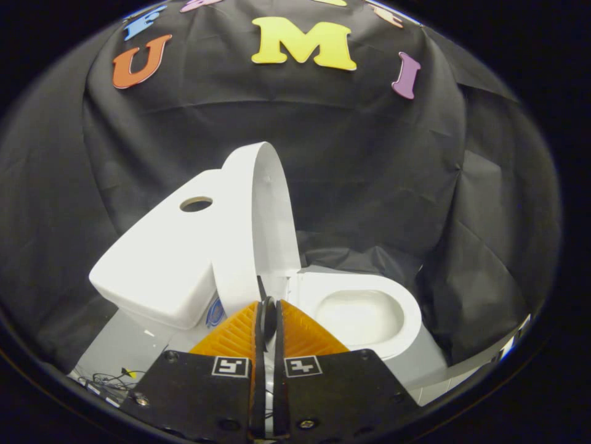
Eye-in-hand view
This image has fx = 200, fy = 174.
At what distance from the camera does the tank located at x=161, y=259 appear? Tell me briefly. Roughly 6.1 inches from the viewpoint.
At what distance from the camera does the point at x=303, y=82 appear? Tell me briefly. Roughly 22.5 inches from the viewpoint.
At what distance from the camera does the point at x=327, y=335 appear? Tell me briefly. Roughly 3.6 inches from the viewpoint.
At what distance from the camera does the point at x=411, y=301 appear? Tell me briefly. Roughly 19.3 inches from the viewpoint.
